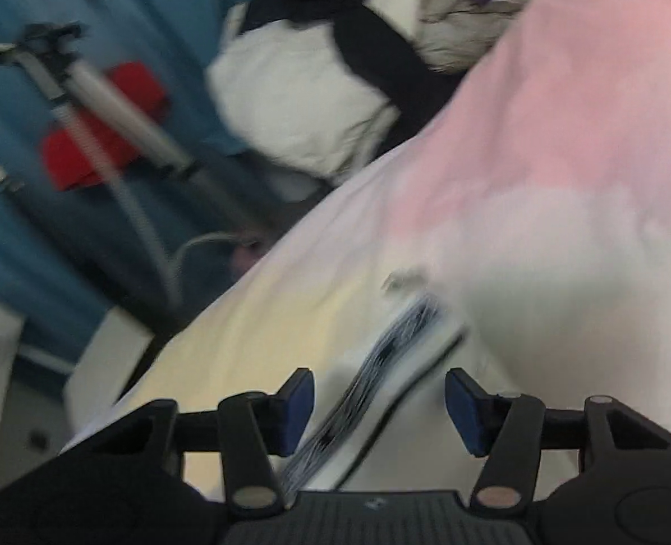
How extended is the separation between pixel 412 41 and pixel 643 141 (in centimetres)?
60.0

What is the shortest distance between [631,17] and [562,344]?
22.1 cm

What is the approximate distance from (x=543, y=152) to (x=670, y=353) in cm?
13.1

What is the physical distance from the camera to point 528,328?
0.176 m

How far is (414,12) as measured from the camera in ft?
2.158

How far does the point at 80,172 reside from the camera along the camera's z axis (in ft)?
3.464

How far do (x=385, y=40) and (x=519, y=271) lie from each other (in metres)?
0.625

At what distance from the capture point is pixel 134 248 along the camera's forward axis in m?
1.316

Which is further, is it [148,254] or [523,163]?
[148,254]

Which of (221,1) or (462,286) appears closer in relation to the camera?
(462,286)

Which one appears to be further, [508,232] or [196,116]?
[196,116]

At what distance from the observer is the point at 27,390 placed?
4.889ft

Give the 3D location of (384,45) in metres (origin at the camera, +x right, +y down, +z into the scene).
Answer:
(0.077, -0.402, 0.661)

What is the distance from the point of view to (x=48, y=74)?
2.530 feet

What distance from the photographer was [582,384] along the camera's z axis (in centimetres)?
15.2

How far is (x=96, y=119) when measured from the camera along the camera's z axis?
95.6cm

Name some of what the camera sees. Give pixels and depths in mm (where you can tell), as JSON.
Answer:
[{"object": "black-and-white printed strip", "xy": [371, 379]}, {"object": "pink bedsheet", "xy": [624, 165], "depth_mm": 173}, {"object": "tripod", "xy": [107, 99], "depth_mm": 848}]

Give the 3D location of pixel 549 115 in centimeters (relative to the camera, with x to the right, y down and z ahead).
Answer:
(12.6, -9.6, 21.5)
